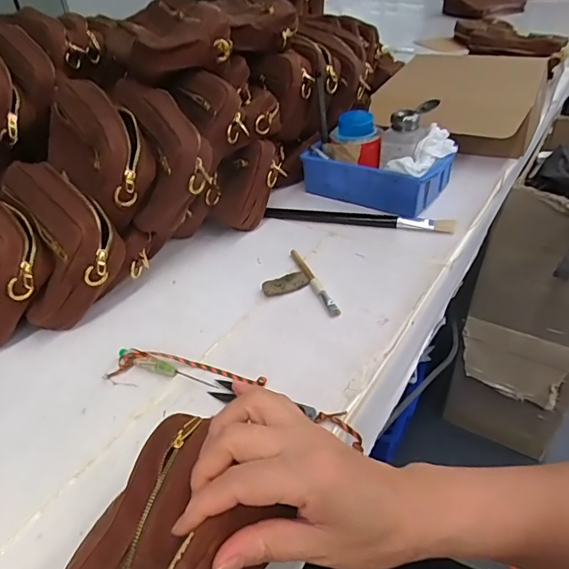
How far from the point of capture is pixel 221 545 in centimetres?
23.7

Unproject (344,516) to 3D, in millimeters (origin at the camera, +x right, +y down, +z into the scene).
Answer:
(30, 116, 237)

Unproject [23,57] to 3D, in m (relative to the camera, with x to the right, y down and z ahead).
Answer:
(-0.341, -0.297, 0.620)

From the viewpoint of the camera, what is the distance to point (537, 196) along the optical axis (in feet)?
2.649

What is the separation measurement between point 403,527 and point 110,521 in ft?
0.607

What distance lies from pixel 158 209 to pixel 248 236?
14.1cm

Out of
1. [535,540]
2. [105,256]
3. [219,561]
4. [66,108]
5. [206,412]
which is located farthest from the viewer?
[66,108]

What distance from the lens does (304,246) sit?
2.016 ft

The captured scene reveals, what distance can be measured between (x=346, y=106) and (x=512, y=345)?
625mm

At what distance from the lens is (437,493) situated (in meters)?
0.265

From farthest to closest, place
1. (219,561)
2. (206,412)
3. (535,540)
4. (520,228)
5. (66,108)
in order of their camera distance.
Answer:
(520,228) > (66,108) > (206,412) > (535,540) > (219,561)

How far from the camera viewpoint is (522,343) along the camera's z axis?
1.004 m

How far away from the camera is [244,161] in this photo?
637 millimetres

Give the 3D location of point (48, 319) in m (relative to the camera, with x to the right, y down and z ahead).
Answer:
(-0.248, 0.037, 0.500)

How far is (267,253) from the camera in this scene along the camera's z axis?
1.989 feet

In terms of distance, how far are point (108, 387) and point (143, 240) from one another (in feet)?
0.612

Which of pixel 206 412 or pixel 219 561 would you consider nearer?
pixel 219 561

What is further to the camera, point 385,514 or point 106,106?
point 106,106

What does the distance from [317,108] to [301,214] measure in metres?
0.173

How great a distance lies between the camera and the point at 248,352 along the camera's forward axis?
460mm

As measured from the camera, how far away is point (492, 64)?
1090 mm

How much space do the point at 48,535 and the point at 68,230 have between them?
0.280m

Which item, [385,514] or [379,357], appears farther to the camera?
[379,357]
